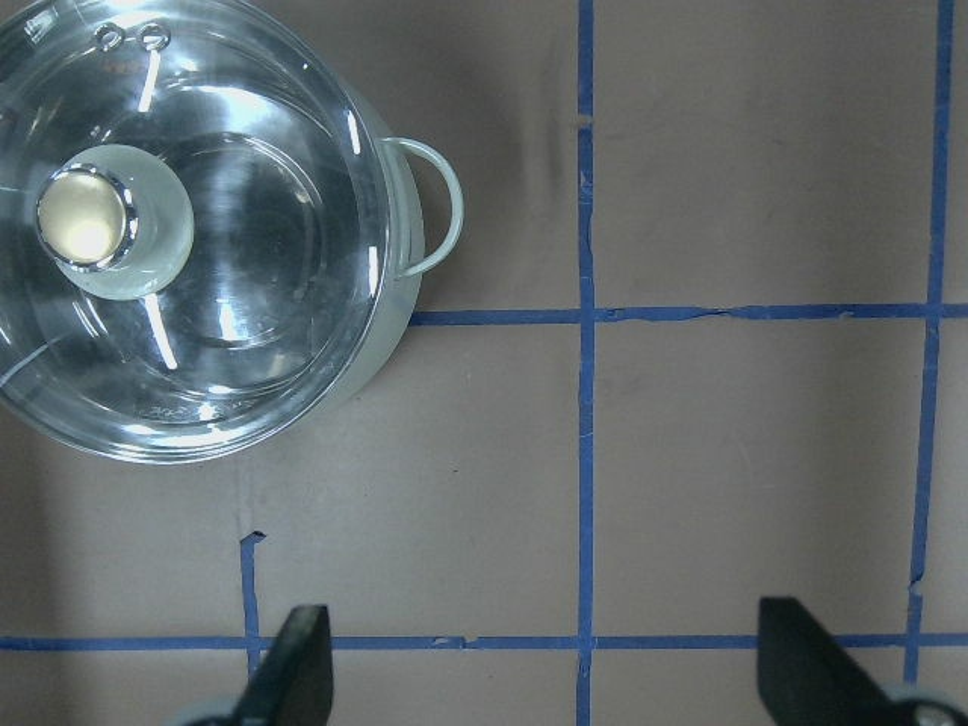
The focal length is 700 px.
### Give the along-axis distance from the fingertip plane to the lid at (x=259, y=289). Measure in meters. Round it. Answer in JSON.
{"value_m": 0.23}

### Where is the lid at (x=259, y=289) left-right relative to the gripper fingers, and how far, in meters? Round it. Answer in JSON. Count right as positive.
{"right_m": -0.14}

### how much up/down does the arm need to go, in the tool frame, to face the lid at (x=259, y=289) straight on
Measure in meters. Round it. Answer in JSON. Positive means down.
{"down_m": -0.08}

